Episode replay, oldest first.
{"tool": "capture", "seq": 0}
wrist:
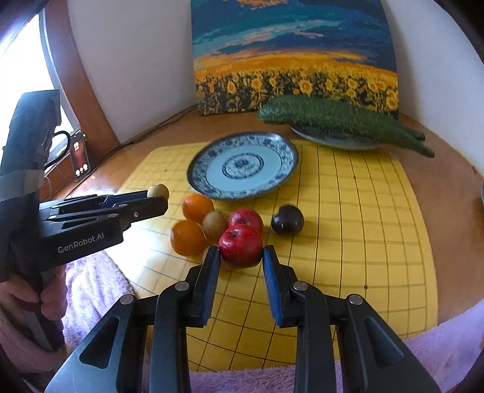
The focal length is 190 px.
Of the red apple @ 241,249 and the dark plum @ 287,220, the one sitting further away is the dark plum.
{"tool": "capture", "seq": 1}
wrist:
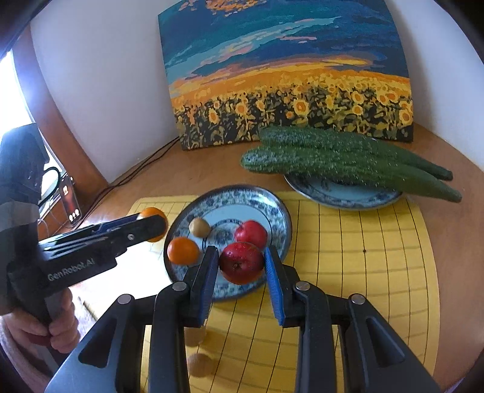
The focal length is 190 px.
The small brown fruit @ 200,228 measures 2.5 cm across.
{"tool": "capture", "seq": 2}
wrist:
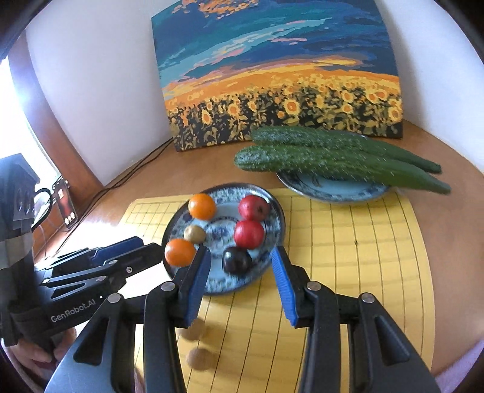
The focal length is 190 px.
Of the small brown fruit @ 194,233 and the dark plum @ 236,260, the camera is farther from the small brown fruit.
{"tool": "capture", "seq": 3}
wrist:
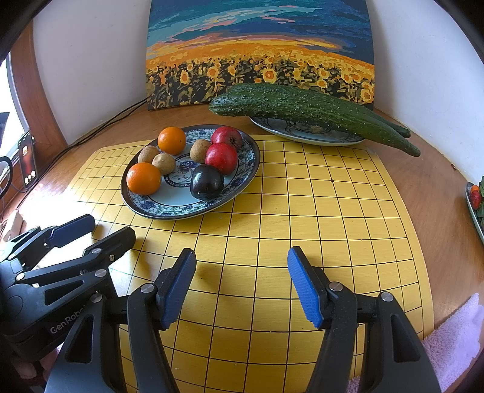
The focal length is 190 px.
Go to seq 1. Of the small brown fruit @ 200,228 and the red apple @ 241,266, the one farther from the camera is the small brown fruit.
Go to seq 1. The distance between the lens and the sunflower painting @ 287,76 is 25.5 cm.
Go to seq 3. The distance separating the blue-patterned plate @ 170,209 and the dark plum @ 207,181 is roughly 4.2 cm.
